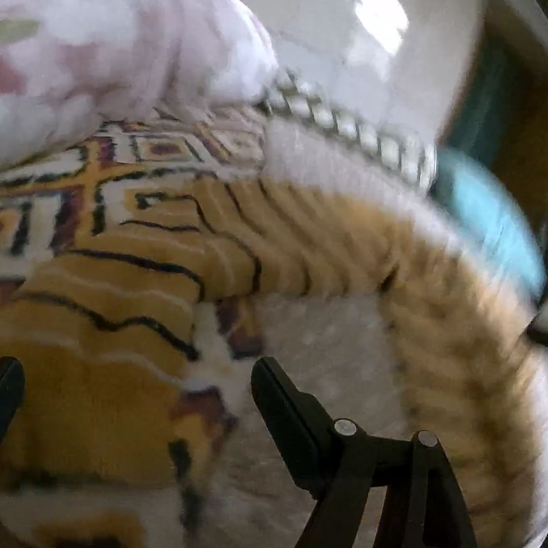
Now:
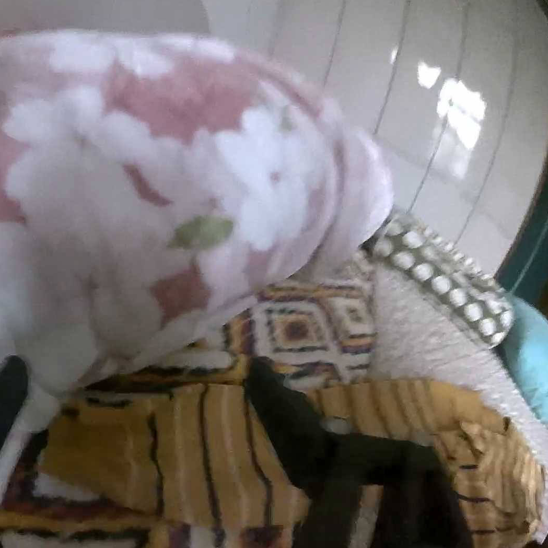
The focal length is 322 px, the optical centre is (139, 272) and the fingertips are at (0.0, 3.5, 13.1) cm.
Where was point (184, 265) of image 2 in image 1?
out of view
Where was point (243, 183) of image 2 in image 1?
out of view
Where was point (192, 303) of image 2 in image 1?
[3, 86]
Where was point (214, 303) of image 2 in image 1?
[32, 90]
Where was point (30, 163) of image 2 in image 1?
out of view
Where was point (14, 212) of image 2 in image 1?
out of view
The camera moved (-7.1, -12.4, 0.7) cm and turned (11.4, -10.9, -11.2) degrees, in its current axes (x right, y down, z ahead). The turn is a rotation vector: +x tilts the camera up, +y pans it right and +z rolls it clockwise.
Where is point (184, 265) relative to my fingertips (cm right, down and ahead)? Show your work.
Match in image 1: out of view, so can't triangulate
Depth by eye: about 20.3 cm
Right of the camera = (x - centre x) * depth / focal length = (184 - 139) * 20.3 / 322 = 2.8 cm
Down from the camera = (y - centre y) * depth / focal length = (265 - 272) * 20.3 / 322 = -0.4 cm
Offset = (right, down, depth) - fingertips = (2.8, -0.4, 20.3) - (0.0, 3.5, 13.1) = (2.8, -3.9, 7.2) cm
Between the fingers? no
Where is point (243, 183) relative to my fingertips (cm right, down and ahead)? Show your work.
Match in image 1: out of view, so can't triangulate
Depth by eye: about 22.1 cm
Right of the camera: about 7.7 cm
Down from the camera: about -6.6 cm
Offset = (right, down, depth) - fingertips = (7.7, -6.6, 22.1) - (0.0, 3.5, 13.1) = (7.7, -10.1, 9.0) cm
Between the fingers? no
